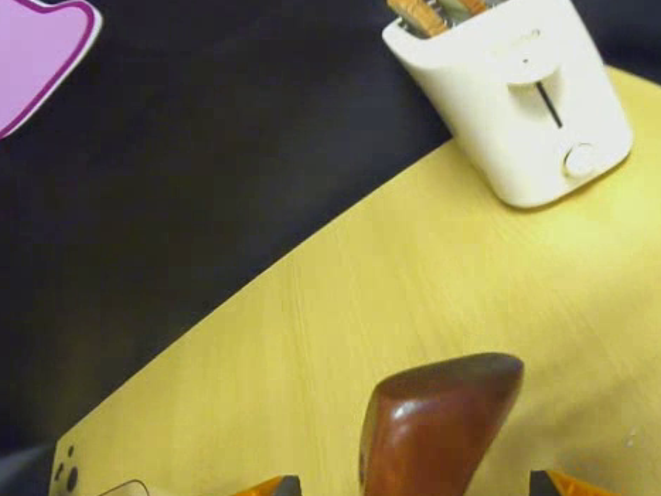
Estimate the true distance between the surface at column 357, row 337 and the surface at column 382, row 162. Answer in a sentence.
That's roughly 22 centimetres.
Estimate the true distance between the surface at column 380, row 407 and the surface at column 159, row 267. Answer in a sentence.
That's roughly 45 centimetres.
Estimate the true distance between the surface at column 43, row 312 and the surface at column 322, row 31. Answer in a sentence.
That's roughly 45 centimetres.
